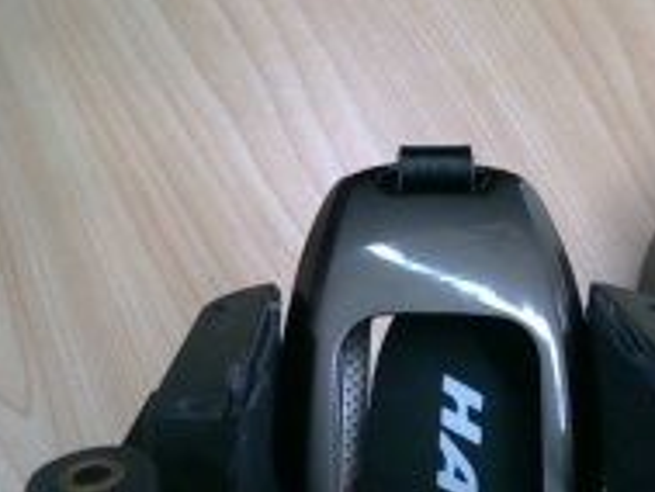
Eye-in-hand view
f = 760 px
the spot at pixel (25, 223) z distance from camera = 10.0 inches
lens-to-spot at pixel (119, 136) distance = 10.4 inches
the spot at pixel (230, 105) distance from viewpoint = 10.5 inches
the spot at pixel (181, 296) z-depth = 9.6 inches
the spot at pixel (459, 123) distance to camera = 10.2 inches
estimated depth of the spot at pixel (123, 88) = 10.7 inches
